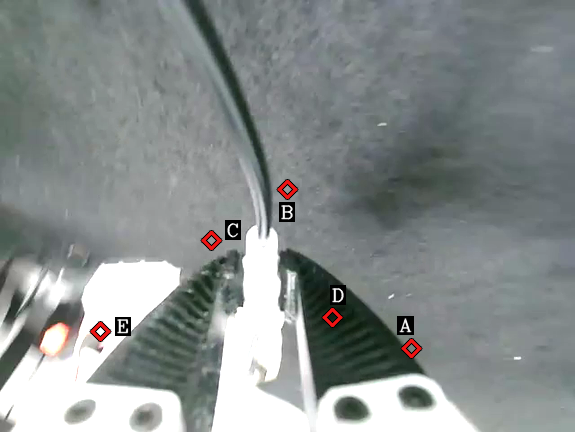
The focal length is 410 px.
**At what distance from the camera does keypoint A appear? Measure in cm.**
22

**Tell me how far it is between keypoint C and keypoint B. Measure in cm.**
5

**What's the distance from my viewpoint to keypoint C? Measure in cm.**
20

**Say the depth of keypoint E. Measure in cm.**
25

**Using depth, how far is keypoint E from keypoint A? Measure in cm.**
18

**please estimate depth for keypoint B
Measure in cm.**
16

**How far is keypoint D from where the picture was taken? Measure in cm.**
10

